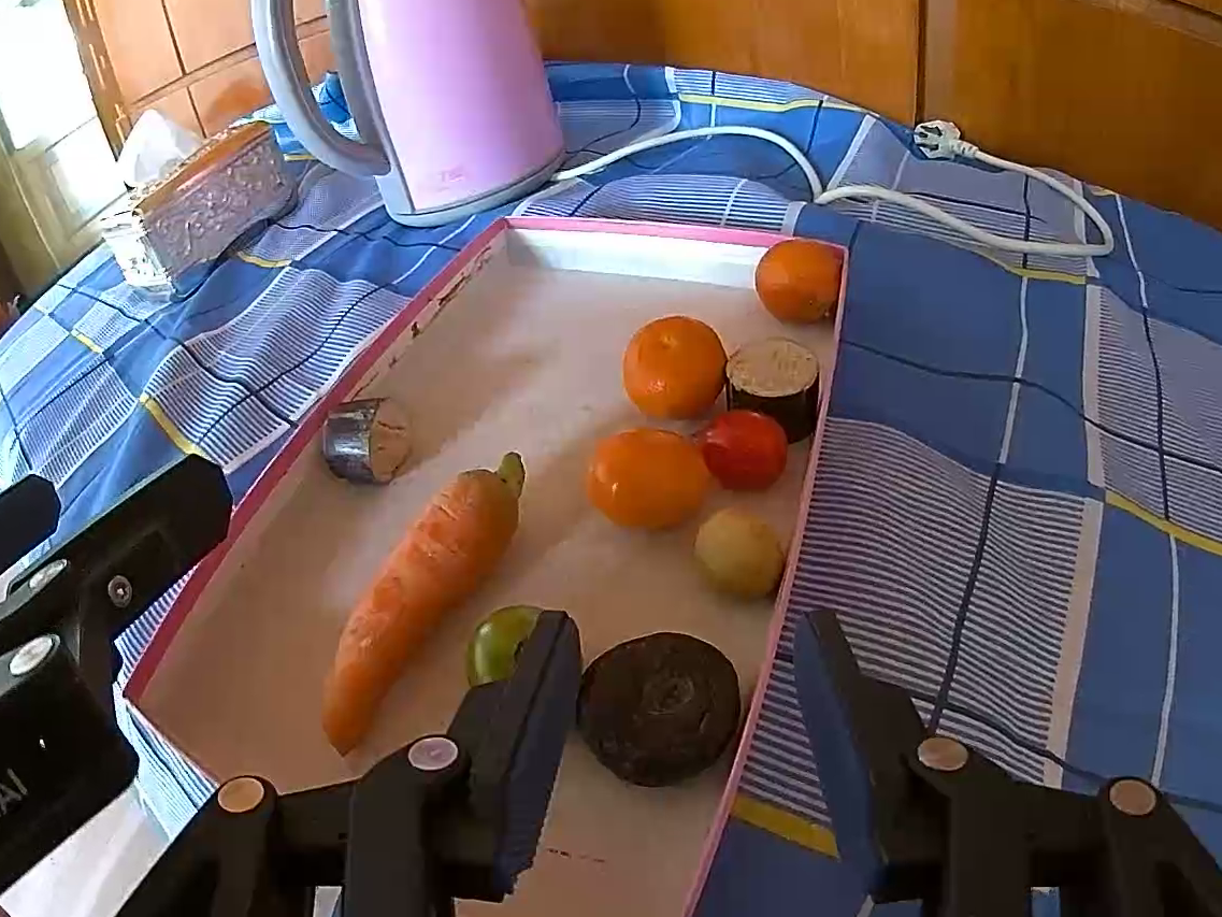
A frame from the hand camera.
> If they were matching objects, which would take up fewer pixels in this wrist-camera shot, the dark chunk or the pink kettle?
the pink kettle
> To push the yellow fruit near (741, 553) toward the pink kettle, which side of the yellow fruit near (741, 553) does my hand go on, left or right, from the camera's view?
right
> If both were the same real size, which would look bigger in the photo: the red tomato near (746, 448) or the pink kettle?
the red tomato
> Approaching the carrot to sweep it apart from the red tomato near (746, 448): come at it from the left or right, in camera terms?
right
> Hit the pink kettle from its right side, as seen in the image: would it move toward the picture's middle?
no
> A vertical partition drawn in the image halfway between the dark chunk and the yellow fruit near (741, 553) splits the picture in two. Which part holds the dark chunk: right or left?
left
